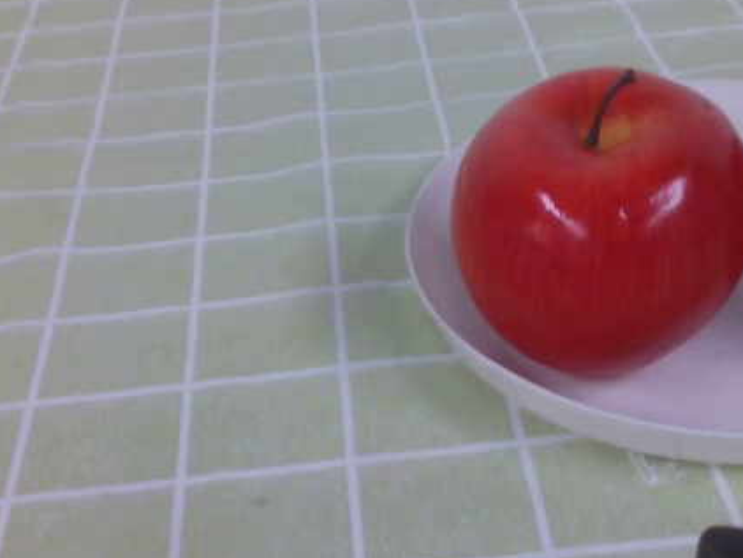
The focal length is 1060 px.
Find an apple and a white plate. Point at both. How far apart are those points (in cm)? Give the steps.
Apple: pixel (601, 220), depth ≈ 26.2 cm
White plate: pixel (694, 412), depth ≈ 29.7 cm
Gap across the image ≈ 5.9 cm
Depth gap = 29.7 - 26.2 = 3.5 cm
Total distance = √(gap across the image² + depth gap²) = √(5.9² + 3.5²) = 6.9 cm
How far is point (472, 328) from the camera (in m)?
0.32
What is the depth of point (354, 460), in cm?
29.9
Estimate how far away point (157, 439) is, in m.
0.31
